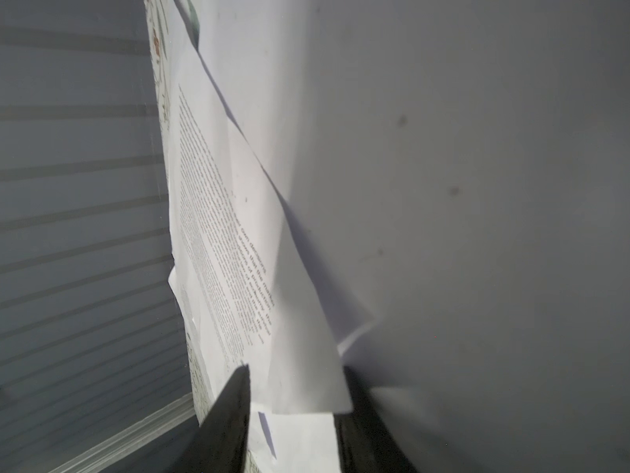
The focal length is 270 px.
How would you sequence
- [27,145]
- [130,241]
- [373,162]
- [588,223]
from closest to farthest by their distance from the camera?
[588,223] → [373,162] → [27,145] → [130,241]

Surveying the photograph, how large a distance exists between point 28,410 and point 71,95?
1.809 ft

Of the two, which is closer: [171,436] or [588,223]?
[588,223]

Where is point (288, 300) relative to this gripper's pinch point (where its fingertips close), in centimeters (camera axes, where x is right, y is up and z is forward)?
(-0.3, 2.4, 1.4)

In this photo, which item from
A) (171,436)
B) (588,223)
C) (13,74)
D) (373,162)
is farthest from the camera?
(171,436)

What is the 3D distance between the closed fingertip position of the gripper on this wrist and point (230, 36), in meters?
0.122

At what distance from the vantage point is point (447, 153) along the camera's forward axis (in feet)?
0.163

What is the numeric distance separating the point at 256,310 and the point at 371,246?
0.089 m

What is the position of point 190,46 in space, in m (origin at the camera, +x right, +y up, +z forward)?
(-0.064, 0.092, 0.130)

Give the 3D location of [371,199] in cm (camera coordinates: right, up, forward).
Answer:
(1.3, 0.9, 6.5)

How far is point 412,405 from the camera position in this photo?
72mm

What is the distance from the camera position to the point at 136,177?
1.026 ft

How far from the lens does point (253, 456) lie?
0.823ft

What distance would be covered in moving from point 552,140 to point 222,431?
82 millimetres

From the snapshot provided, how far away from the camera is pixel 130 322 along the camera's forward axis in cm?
46.2

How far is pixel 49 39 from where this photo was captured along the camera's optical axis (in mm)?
202

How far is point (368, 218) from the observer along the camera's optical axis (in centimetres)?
6.8

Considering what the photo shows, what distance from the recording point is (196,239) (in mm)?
209

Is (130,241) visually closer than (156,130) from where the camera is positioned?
No

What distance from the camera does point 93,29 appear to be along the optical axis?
214 mm

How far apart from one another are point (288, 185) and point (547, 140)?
0.066 meters

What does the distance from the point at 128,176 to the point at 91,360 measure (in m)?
0.370

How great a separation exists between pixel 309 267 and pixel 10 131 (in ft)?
1.047

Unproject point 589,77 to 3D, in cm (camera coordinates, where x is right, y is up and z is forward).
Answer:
(3.4, 1.8, 3.5)

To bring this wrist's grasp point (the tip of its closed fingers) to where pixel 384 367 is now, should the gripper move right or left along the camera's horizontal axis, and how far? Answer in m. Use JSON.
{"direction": "right", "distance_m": 0.028}

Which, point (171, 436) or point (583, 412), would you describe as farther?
point (171, 436)

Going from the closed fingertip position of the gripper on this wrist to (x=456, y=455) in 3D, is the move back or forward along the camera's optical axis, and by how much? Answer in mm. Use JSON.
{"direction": "back", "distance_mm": 30}
